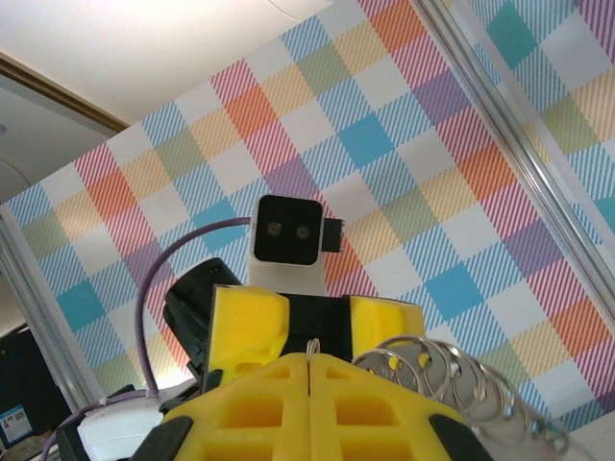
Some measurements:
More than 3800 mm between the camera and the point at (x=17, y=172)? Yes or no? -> no
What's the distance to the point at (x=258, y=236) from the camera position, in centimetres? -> 22.7 cm.
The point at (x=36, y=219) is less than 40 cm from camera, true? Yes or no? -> no
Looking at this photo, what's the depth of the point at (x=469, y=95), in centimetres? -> It's 75.1 cm away.
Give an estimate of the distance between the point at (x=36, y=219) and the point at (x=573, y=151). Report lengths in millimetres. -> It comes to 1055 mm.
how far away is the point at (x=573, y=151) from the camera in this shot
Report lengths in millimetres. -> 622 mm or so.
